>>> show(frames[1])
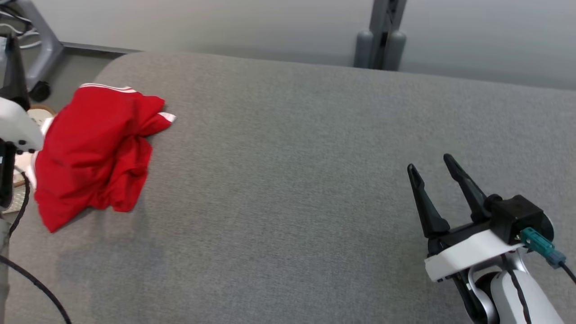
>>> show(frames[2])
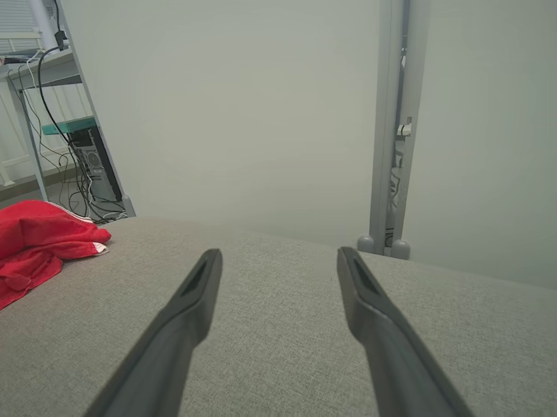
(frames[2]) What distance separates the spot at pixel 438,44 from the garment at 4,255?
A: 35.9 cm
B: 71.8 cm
B: 71.8 cm
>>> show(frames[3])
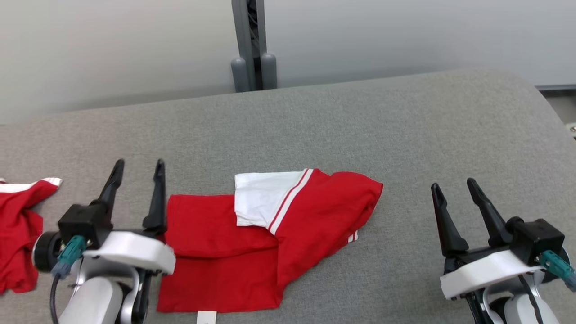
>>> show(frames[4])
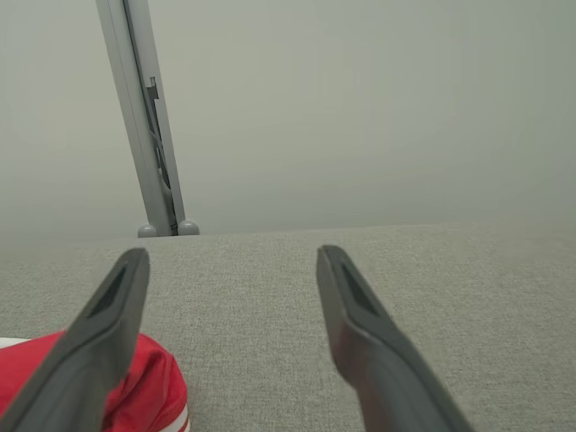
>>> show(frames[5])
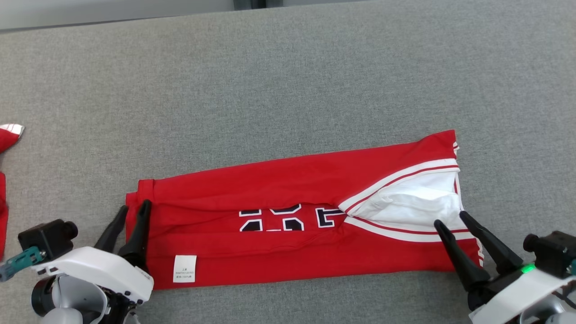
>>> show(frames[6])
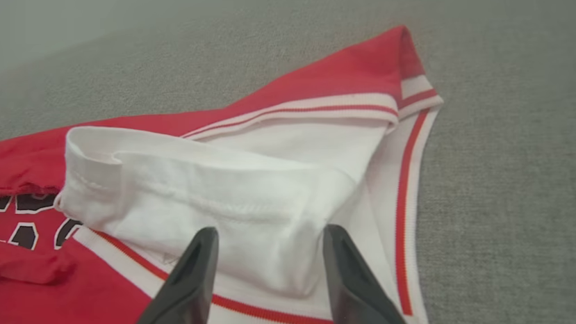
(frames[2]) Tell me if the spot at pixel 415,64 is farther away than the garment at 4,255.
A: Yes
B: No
A: Yes
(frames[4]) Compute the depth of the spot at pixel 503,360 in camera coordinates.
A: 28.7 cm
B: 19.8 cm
A: 28.7 cm
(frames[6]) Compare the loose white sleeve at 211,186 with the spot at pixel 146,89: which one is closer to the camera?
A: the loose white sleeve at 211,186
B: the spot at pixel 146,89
A: the loose white sleeve at 211,186
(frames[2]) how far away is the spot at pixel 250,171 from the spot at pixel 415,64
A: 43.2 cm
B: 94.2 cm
A: 43.2 cm
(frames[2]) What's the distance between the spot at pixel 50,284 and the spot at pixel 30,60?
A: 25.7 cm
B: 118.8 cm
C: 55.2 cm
B: 118.8 cm
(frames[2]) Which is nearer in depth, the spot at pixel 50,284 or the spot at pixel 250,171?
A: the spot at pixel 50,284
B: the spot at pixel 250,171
A: the spot at pixel 50,284
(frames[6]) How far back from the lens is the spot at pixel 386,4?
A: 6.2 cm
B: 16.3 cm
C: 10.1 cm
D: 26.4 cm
D: 26.4 cm
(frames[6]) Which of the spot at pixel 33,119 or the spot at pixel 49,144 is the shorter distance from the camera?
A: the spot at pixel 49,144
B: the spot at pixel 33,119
A: the spot at pixel 49,144
